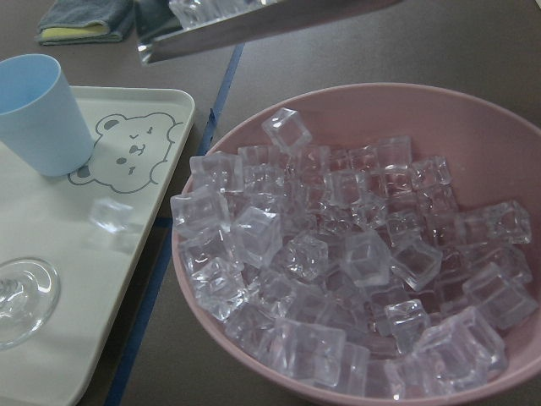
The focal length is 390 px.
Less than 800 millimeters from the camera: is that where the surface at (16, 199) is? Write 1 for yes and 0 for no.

1

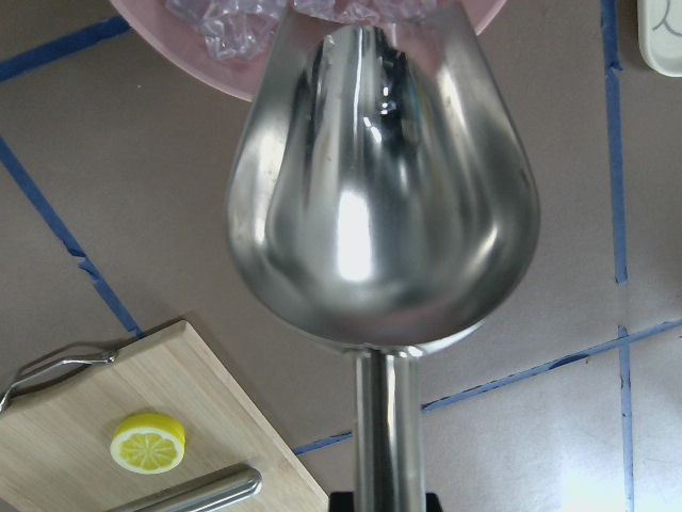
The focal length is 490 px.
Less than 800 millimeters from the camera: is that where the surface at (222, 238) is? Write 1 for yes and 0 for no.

1

